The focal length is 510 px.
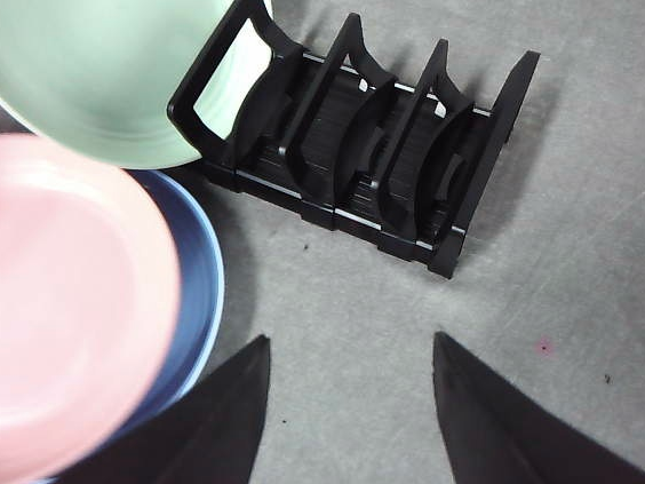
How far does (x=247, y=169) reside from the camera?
1.141 feet

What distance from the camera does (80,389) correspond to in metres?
0.324

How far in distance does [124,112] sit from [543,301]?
28.4cm

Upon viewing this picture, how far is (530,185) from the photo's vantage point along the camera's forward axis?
1.094ft

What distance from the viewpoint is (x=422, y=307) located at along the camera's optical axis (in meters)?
0.318

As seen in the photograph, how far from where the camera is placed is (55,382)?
327mm

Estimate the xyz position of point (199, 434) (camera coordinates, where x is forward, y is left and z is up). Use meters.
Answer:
(0.082, 0.019, -0.030)

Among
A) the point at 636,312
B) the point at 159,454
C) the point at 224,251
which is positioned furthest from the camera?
the point at 224,251

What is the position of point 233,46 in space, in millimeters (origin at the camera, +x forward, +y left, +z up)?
(360, 62, 136)

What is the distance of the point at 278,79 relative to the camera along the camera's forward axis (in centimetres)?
35.7

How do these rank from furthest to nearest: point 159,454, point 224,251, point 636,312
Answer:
1. point 224,251
2. point 636,312
3. point 159,454

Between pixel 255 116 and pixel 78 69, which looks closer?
pixel 78 69

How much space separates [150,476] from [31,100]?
0.276 m

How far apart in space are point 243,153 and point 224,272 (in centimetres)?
8.0

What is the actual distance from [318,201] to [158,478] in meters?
0.254

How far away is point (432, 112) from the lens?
0.332 meters

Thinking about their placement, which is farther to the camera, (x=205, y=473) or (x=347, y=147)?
(x=347, y=147)

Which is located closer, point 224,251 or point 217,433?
point 217,433

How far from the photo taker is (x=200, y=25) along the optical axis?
35.5 cm

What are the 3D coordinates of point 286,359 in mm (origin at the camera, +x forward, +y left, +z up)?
(320, 22, -72)

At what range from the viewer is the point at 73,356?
13.04 inches

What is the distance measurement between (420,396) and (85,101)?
26.4 centimetres

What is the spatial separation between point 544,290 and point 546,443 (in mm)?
259
